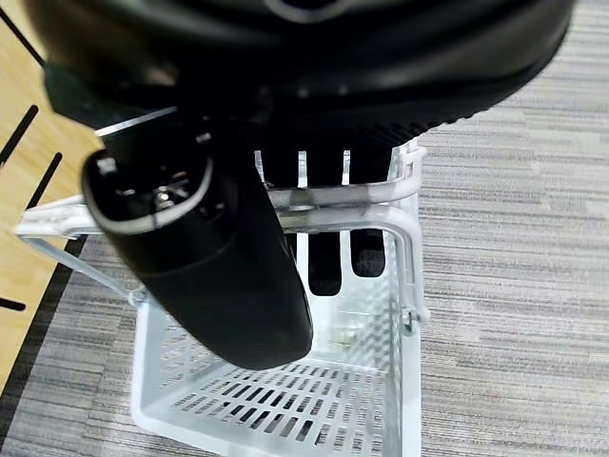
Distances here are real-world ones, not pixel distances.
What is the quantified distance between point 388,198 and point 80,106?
8.3 centimetres

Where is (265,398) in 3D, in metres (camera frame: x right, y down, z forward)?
(-0.041, 0.179, 0.320)

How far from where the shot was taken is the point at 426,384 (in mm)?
563

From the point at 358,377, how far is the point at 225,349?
1.216ft

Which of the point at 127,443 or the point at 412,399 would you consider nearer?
the point at 412,399

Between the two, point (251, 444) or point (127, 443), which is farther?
point (127, 443)

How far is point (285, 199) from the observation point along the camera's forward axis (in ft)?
0.32

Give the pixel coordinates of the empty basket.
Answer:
(284, 399)

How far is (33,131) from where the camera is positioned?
0.58 metres

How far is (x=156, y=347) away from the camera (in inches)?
12.31

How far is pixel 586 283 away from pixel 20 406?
124.8 cm

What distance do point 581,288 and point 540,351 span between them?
180 millimetres

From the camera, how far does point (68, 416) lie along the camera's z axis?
594 mm

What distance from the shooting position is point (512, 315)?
1.976 feet

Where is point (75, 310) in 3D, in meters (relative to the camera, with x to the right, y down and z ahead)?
(-0.545, 0.176, 0.691)

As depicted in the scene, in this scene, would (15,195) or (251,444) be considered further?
(15,195)

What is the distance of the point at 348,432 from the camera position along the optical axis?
0.939 ft

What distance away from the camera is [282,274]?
70mm
